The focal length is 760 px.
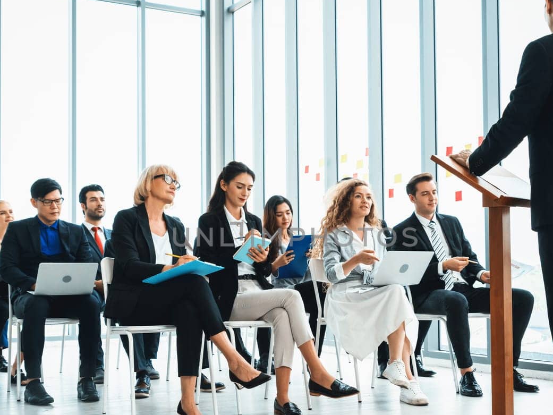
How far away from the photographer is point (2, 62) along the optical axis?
764 cm

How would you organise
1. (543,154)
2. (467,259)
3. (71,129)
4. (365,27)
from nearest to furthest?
(543,154)
(467,259)
(365,27)
(71,129)

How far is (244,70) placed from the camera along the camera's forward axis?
27.9 feet

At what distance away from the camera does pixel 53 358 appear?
20.8 ft

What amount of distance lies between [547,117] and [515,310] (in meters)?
2.04

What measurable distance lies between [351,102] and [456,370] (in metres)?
2.98

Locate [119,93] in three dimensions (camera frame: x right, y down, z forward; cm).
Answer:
(-168, -122, 822)

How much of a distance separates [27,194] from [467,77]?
4.43 meters

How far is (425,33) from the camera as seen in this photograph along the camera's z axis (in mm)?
5813

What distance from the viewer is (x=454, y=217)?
461 centimetres

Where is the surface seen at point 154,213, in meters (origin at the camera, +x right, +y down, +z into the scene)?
(-0.59, 0.03, 3.70)

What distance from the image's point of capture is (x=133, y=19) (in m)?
8.46

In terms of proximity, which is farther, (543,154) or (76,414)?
(76,414)

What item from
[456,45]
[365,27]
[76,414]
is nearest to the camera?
[76,414]

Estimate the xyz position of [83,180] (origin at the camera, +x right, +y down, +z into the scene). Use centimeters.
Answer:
(-199, -28, 787)

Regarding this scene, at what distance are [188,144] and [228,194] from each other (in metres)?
4.89

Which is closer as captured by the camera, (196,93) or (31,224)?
(31,224)

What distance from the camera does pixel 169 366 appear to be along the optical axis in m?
4.67

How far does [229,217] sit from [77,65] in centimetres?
471

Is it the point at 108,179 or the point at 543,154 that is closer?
the point at 543,154

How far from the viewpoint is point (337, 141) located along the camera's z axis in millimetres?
6977

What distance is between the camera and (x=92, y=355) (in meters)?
4.04

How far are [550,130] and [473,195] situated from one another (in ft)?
10.1
